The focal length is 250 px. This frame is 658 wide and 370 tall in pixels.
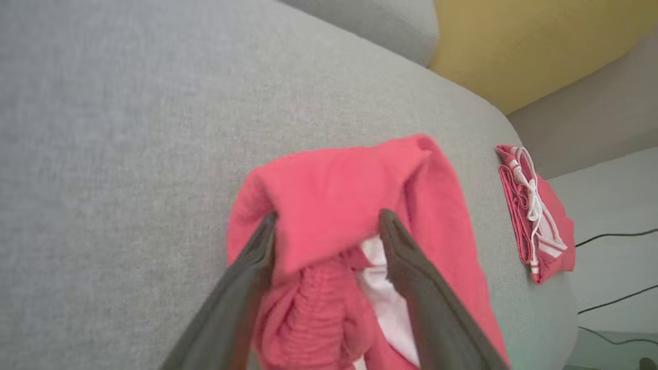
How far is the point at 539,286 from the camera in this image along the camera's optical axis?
34.2cm

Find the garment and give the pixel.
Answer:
(333, 180)

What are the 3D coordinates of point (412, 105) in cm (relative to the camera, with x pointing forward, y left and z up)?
(29.1, -9.7, 10.6)

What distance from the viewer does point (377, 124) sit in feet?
0.781

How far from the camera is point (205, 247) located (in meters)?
0.131

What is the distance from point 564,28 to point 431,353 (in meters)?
0.670

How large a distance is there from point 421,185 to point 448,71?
588mm

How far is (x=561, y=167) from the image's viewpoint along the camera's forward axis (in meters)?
0.666

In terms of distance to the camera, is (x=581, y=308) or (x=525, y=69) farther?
(x=581, y=308)

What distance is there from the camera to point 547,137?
26.87 inches

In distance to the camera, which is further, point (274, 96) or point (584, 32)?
point (584, 32)

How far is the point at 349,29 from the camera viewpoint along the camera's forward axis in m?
0.448

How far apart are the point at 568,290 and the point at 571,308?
31 millimetres

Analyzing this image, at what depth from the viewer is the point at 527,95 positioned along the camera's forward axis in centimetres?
64.1

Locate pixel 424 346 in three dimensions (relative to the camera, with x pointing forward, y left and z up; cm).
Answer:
(6.5, -2.5, -4.0)

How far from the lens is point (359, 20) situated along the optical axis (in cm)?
44.3

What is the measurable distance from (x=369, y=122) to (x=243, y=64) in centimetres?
11.5

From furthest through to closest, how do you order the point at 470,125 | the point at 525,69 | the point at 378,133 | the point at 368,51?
1. the point at 525,69
2. the point at 470,125
3. the point at 368,51
4. the point at 378,133
